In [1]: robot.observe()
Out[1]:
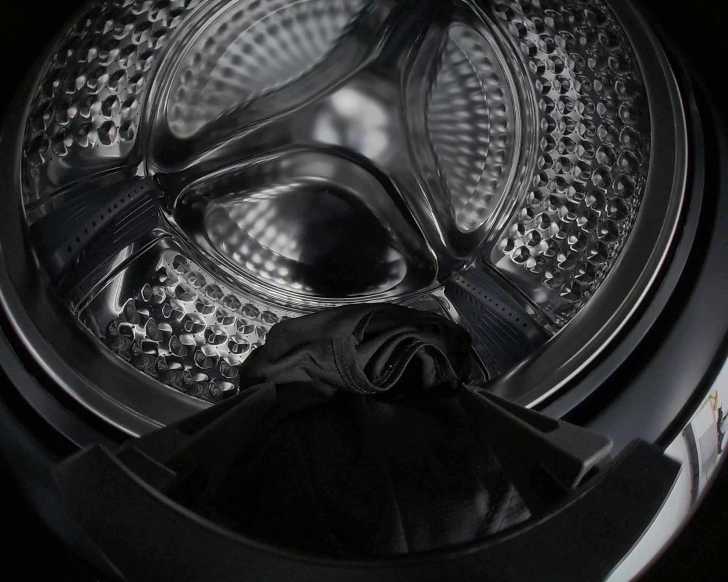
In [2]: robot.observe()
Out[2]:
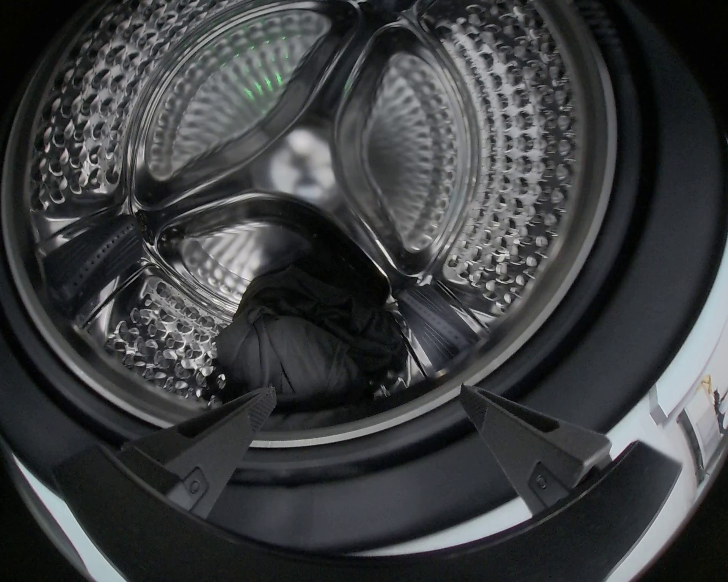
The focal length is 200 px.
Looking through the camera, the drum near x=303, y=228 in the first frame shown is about 228 millimetres away.
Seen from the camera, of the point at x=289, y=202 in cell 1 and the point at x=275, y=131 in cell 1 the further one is the point at x=289, y=202 in cell 1.
